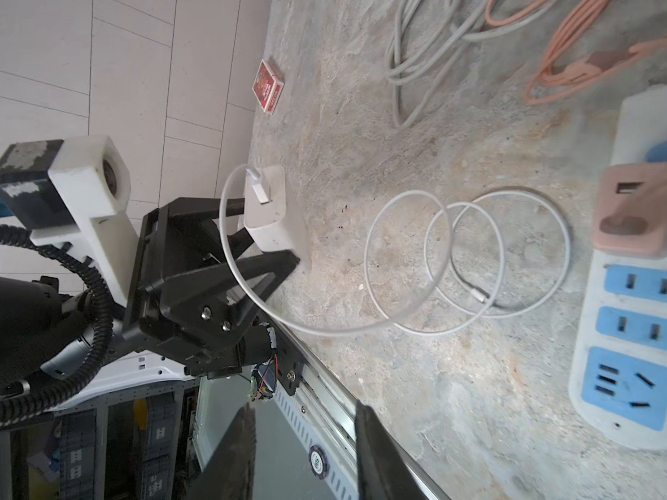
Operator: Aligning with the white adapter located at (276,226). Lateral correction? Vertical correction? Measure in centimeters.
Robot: Left 2 centimeters and up 2 centimeters.
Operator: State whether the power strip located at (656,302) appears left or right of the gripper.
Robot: Right.
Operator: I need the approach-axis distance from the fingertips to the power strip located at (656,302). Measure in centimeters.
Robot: ~8 centimeters.
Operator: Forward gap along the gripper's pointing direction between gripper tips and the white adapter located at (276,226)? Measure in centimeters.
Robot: ~10 centimeters.
